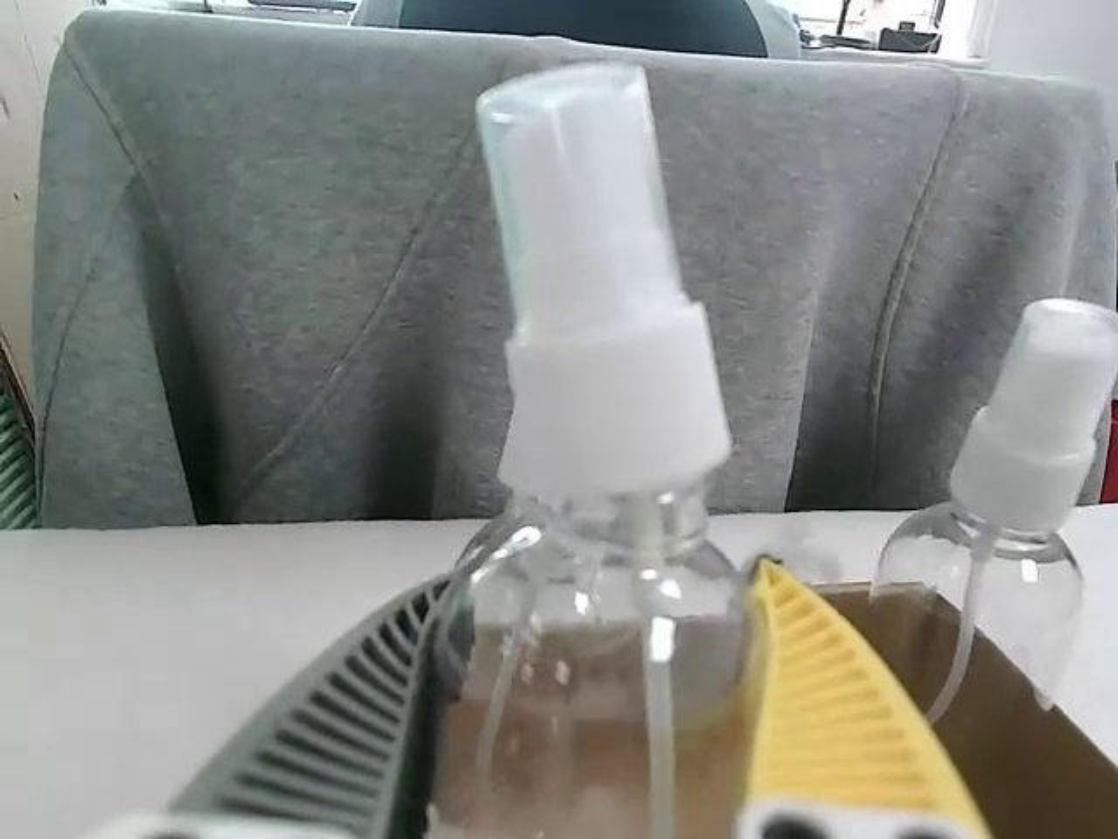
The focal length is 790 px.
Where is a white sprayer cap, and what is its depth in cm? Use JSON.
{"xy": [1026, 455], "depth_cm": 16.0}
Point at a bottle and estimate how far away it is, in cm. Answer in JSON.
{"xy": [984, 551], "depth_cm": 17.4}
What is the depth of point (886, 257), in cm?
37.7
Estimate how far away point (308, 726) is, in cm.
8.8
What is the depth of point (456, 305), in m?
0.37
